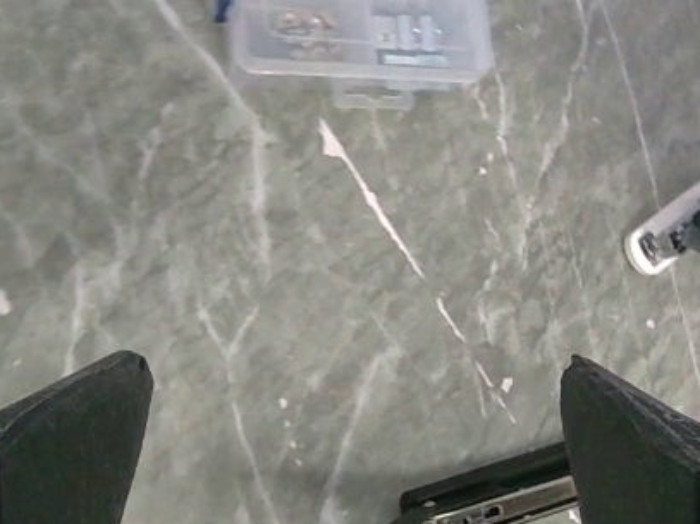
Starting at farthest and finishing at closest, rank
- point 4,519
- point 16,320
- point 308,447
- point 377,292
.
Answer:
point 377,292 > point 308,447 > point 16,320 > point 4,519

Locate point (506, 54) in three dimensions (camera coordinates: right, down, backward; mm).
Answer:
(95, -125, -445)

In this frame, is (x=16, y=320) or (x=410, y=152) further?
(x=410, y=152)

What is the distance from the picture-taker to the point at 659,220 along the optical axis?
46.0cm

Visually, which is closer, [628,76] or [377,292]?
[377,292]

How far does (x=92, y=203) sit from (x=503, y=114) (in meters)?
0.24

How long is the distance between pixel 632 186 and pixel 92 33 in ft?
1.07

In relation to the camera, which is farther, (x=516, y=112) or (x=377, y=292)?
(x=516, y=112)

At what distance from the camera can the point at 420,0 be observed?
0.38 m

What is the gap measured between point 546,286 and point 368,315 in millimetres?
114

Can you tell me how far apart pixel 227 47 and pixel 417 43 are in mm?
96

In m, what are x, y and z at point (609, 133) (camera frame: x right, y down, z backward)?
(0.165, -0.082, -0.464)

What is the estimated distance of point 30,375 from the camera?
32.8 centimetres

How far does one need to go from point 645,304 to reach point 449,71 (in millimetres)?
196

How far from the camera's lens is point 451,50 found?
0.38 m

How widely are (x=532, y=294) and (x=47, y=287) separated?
0.26 meters

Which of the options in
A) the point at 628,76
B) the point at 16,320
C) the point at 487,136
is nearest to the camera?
the point at 16,320

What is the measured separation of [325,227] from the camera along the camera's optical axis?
0.39m

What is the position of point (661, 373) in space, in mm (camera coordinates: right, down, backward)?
(194, 69, -451)

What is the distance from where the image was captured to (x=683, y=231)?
17.93 inches

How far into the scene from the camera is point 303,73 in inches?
14.01

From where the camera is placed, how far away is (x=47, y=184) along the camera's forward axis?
342 mm

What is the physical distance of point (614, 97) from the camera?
1.543ft
